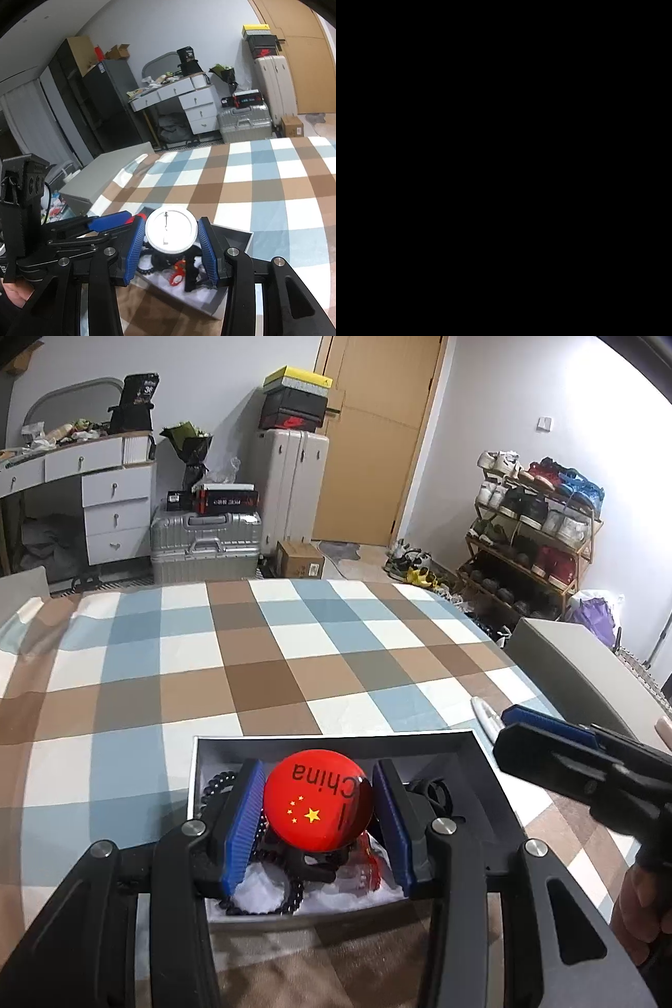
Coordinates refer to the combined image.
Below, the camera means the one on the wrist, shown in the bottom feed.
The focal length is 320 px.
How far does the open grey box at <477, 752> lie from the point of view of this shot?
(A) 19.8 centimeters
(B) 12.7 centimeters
A

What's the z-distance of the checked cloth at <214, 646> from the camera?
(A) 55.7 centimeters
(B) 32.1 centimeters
B

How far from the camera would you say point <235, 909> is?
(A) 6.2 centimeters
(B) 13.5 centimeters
B

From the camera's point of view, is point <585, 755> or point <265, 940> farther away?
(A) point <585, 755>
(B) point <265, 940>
B

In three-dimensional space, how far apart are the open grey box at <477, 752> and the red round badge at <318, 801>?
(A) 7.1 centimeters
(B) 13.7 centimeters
B

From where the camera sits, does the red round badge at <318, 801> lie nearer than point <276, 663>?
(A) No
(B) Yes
B

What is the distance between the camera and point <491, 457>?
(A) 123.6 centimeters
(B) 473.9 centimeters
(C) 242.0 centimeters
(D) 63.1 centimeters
A

